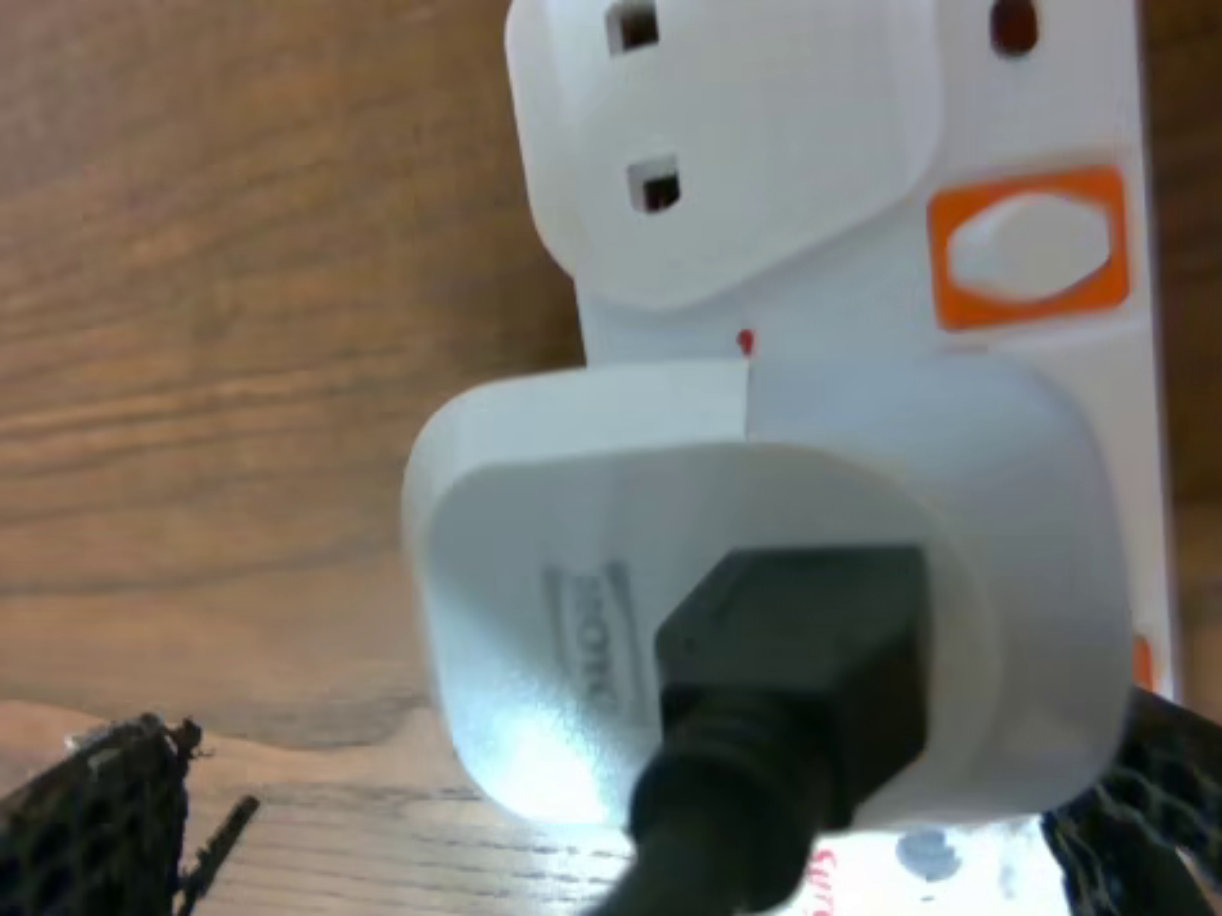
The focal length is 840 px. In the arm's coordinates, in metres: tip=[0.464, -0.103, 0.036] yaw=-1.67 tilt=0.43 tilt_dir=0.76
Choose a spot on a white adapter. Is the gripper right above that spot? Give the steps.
White adapter: pixel (837, 178)
Where the gripper would land: (566, 765)
Gap right in the image: about 0.025 m
Gap up in the image: about 0.065 m
Image right, in the arm's axes = (cos(yaw), sin(yaw)) = (cos(-1.67), sin(-1.67)) = (-0.099, -0.995)
Image up, in the arm's axes = (-sin(yaw), cos(yaw)) = (0.995, -0.099)
Move = gap right * image right + gap up * image up = 0.025 * (-0.099, -0.995) + 0.065 * (0.995, -0.099) = (0.062, -0.031) m
New position = tip + move = (0.464, -0.103) + (0.062, -0.031) = (0.526, -0.134) m
Length of the move = sqrt(0.062^2 + (-0.031)^2) = 0.069 m
Lined up (within 0.02 m)? 0.069 >= 0.02, so no
